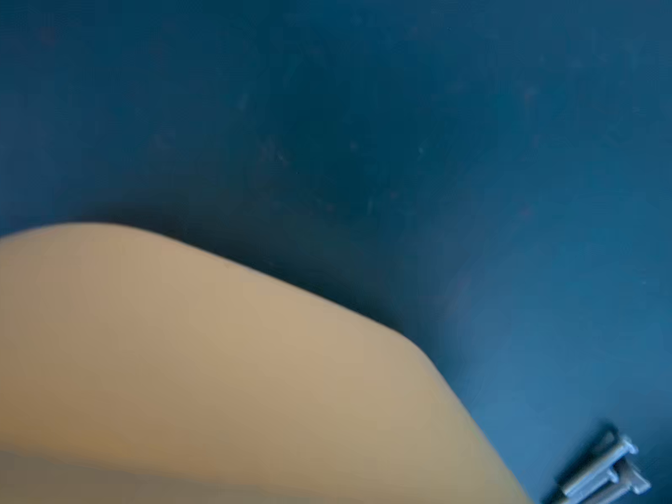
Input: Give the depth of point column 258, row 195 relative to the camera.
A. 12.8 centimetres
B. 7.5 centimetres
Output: B.
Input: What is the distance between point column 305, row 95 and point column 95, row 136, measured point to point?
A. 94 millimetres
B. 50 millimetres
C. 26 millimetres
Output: B.
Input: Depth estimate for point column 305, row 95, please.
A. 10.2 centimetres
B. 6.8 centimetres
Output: B.
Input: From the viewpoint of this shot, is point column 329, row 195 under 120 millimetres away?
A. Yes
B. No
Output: A.
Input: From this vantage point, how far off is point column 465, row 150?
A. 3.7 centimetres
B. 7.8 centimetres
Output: B.
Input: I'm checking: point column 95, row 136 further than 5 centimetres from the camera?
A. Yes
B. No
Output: A.
